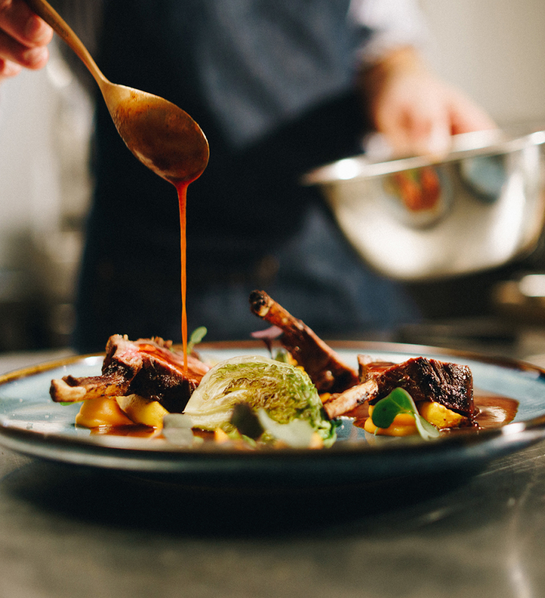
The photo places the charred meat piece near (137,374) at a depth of 42.8 centimetres.
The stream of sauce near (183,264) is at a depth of 44.9 centimetres.
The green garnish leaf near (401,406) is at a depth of 39.4 centimetres.
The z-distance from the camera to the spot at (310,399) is 40.3 centimetres.
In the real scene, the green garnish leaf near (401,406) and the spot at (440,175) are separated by 24.7 centimetres, point to point.
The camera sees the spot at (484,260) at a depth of 62.6 centimetres.
